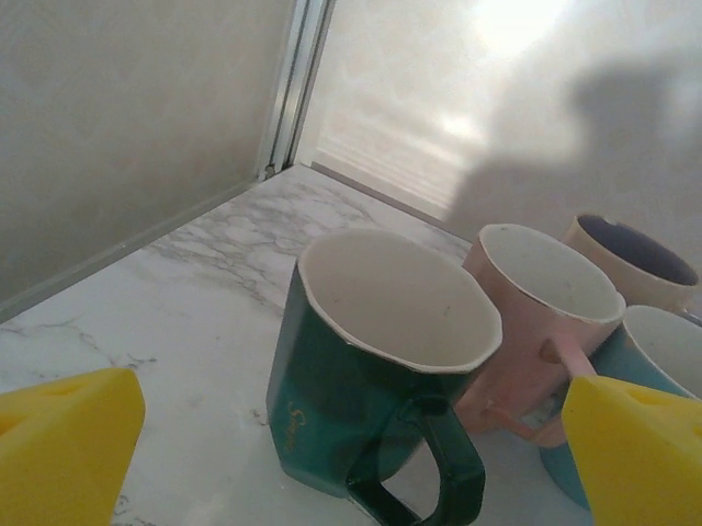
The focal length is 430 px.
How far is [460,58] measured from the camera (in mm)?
449

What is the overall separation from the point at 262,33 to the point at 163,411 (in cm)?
37.0

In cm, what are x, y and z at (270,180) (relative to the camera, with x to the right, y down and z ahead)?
(-8.6, -8.8, 46.5)

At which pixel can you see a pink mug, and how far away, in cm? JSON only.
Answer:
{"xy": [527, 318], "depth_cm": 20.2}

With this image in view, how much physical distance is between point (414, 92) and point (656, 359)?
361 millimetres

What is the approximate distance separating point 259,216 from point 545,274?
0.255 m

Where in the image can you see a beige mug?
[631,258]

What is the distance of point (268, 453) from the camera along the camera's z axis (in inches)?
8.55

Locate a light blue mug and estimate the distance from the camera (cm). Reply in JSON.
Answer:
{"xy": [658, 341], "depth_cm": 23.6}

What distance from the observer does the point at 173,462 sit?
0.652 feet

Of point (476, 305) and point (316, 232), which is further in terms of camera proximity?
point (316, 232)

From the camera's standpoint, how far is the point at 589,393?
0.278ft

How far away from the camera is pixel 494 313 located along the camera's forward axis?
0.571ft

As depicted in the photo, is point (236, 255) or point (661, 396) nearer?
point (661, 396)

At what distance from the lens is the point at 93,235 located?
1.078 feet

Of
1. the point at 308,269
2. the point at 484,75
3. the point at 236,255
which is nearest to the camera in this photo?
the point at 308,269

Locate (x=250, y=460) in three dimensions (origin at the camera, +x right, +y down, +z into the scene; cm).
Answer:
(-4.9, 9.9, 21.1)

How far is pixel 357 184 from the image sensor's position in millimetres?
550

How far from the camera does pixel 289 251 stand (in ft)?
1.206
